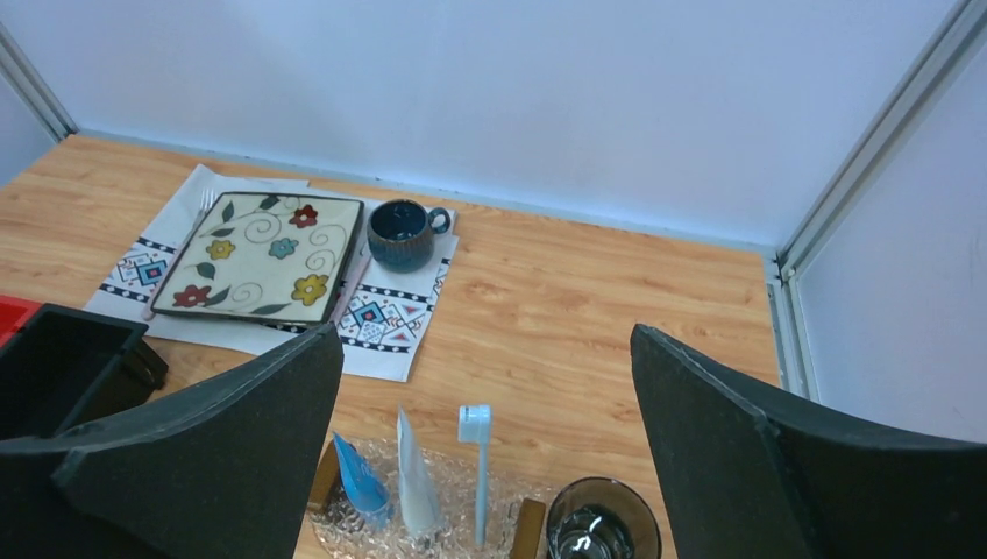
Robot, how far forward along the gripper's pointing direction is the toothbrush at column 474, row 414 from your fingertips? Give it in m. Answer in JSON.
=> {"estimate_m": 0.059}
